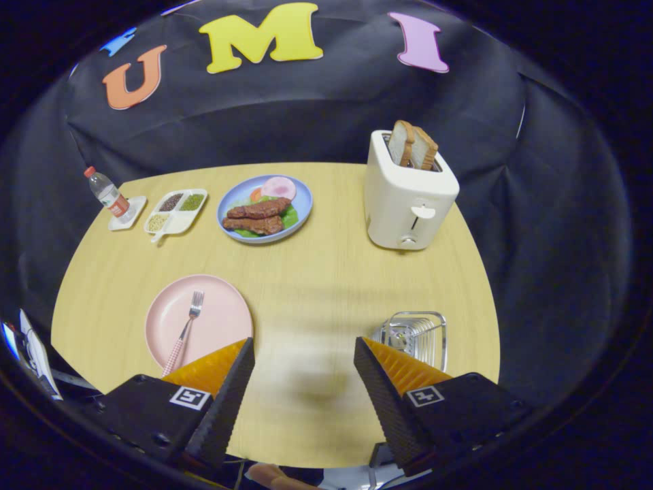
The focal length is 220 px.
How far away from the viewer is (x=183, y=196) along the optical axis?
473mm

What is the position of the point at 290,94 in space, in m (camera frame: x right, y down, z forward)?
(-0.090, -0.501, 0.477)

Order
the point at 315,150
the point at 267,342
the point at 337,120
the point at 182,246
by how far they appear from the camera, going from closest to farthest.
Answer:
the point at 267,342 < the point at 182,246 < the point at 337,120 < the point at 315,150

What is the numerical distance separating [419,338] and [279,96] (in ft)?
2.416

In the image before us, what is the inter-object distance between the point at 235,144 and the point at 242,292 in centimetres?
56.7

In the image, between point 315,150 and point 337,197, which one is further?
point 315,150

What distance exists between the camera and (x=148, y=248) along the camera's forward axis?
0.389 m

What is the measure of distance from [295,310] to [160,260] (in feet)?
1.054

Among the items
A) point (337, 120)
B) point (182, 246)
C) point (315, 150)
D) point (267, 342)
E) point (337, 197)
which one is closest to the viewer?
point (267, 342)

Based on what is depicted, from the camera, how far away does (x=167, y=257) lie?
378 millimetres

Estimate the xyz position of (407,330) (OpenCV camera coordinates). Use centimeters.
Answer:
(12.1, 14.0, 28.0)

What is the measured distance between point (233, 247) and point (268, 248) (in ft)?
0.235

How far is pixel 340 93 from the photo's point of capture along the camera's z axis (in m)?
0.480

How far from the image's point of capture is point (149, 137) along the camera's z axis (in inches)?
19.69

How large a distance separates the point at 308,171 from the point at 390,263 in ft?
1.177

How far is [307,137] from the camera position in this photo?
608 mm

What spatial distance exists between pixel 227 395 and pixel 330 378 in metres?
0.236

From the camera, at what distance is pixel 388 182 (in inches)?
11.26

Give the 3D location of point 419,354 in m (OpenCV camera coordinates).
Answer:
(0.144, 0.186, 0.269)

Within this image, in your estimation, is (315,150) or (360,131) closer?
(360,131)

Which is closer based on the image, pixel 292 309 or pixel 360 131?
pixel 292 309

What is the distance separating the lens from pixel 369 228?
409 mm

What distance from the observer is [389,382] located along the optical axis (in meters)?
0.081
